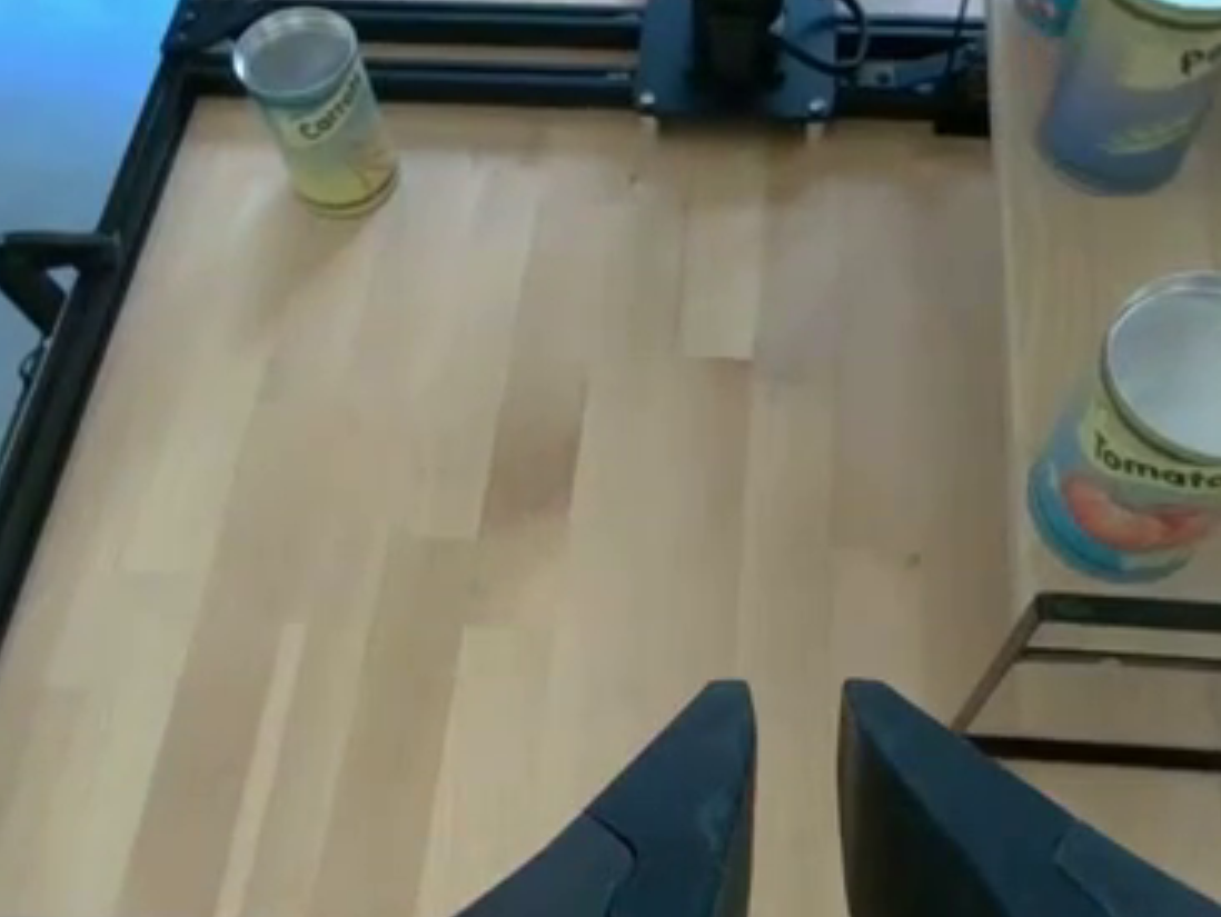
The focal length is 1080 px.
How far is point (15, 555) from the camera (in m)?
0.572
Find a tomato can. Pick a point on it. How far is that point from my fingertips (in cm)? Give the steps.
Where the fingertips would meet: at (790, 731), depth ~ 11.0 cm
Tomato can: at (298, 51), depth ~ 60.2 cm
Ahead = object depth - fingertip depth = 60.2 - 11.0 = 49.2 cm
Right of the fingertips ~ -23.0 cm
Down from the fingertips ~ -29.4 cm
Total distance = sqrt(ahead**2 + right**2 + down**2) = sqrt(49.2**2 + (-23.0)**2 + (-29.4)**2) = 61.8 cm
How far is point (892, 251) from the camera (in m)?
0.659
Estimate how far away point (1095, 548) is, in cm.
38.3
